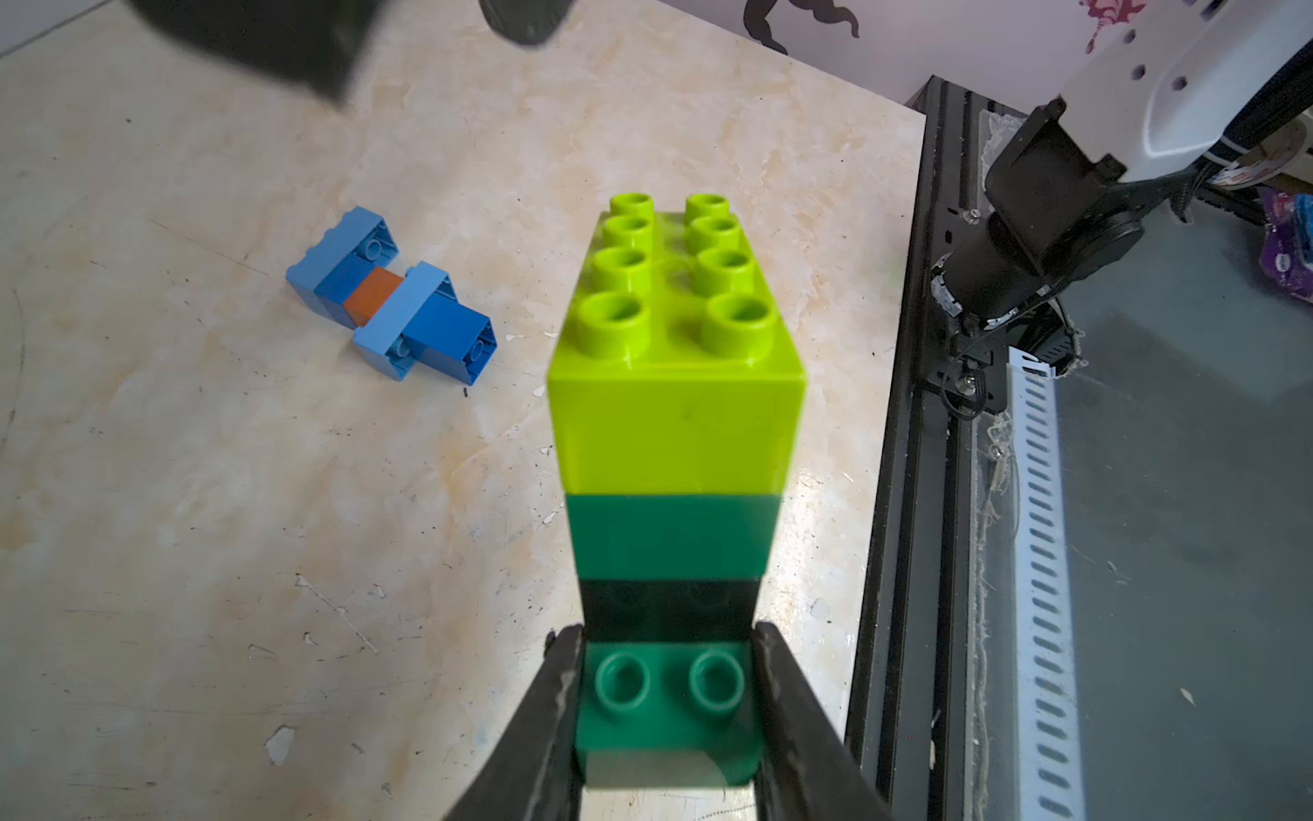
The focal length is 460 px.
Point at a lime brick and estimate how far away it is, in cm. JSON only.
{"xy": [677, 380], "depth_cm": 5.7}
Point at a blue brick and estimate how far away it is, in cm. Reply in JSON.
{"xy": [448, 334], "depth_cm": 26.9}
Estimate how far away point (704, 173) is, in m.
0.414
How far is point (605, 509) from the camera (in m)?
0.068
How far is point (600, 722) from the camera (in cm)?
7.7
